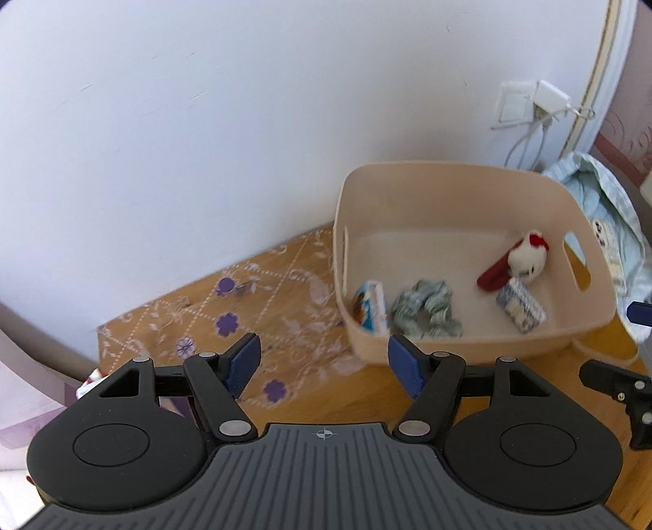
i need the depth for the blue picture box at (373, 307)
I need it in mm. 309 mm
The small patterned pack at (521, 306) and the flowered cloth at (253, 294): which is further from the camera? The flowered cloth
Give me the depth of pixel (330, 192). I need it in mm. 393 mm
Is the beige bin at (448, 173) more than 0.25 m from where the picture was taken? Yes
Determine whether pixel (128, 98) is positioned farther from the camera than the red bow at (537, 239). No
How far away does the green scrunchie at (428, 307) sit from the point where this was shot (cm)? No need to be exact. 33 cm
